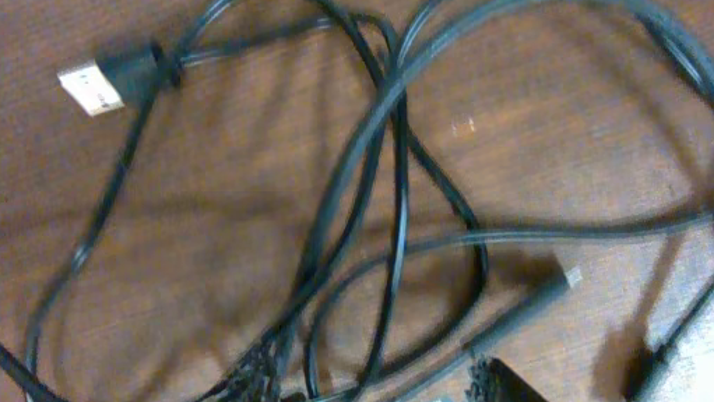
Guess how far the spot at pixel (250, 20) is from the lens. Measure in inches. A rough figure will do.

5

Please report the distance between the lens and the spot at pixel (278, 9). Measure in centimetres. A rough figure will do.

14

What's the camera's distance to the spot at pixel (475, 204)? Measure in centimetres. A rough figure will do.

14

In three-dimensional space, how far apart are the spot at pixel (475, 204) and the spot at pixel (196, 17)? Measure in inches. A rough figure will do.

4

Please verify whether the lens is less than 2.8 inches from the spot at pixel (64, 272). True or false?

False

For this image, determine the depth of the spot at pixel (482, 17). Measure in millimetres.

128

